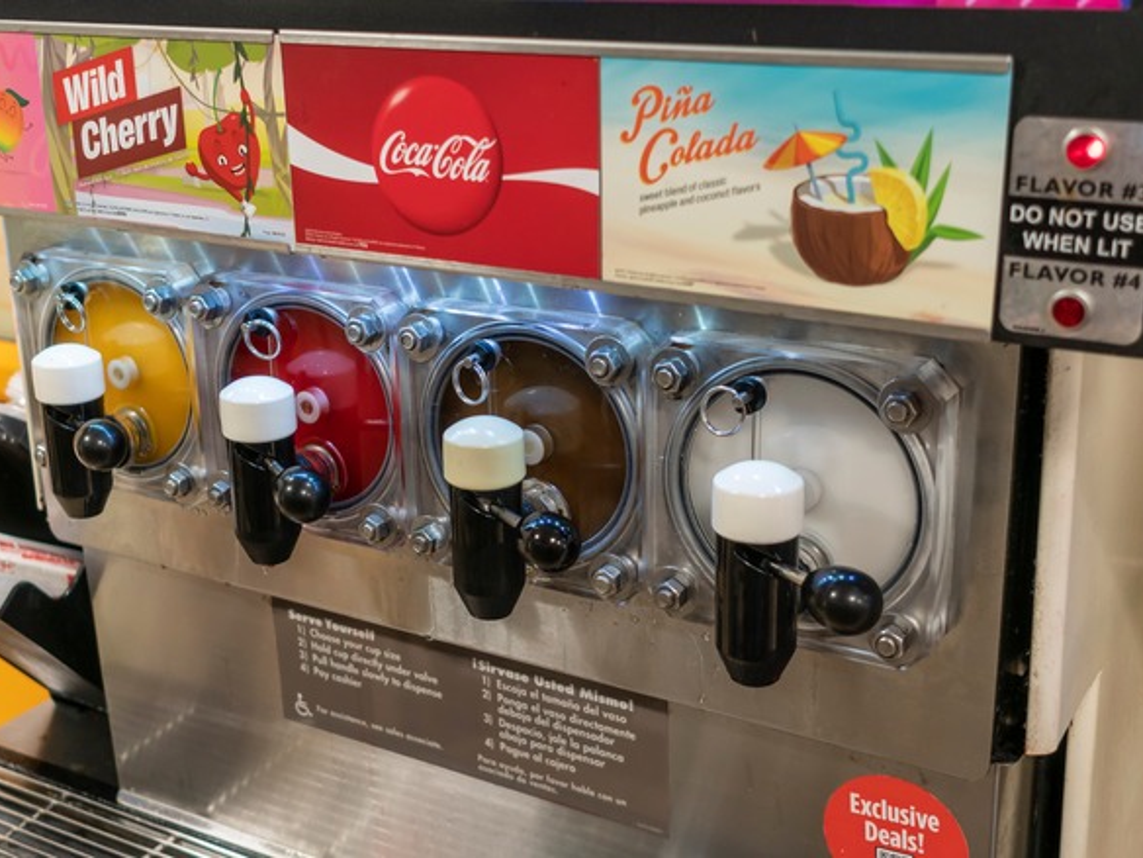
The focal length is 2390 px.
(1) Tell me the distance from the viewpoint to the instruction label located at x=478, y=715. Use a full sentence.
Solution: The depth of the instruction label located at x=478, y=715 is 1026mm.
